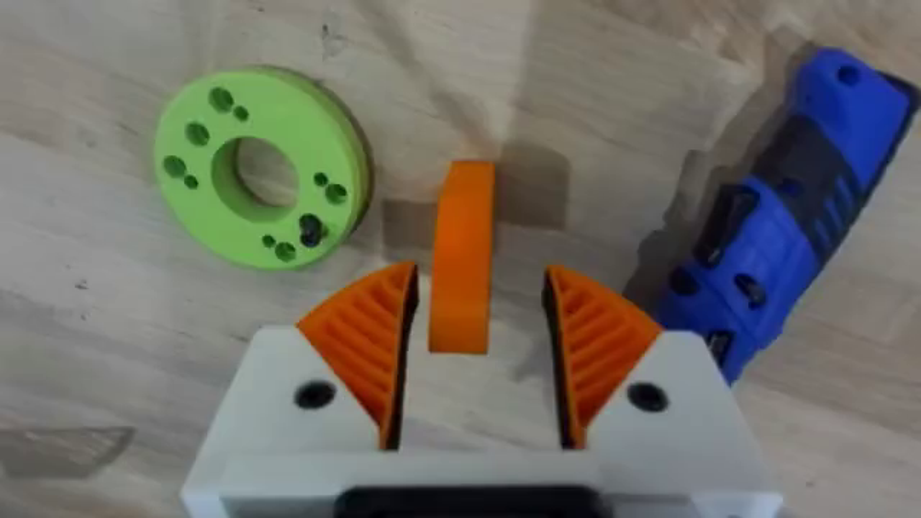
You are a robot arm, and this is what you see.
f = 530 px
will need to grip the green disc located at (253, 102), how wide is it
A) 9 mm
B) 87 mm
C) 42 mm
D) 20 mm
=> B
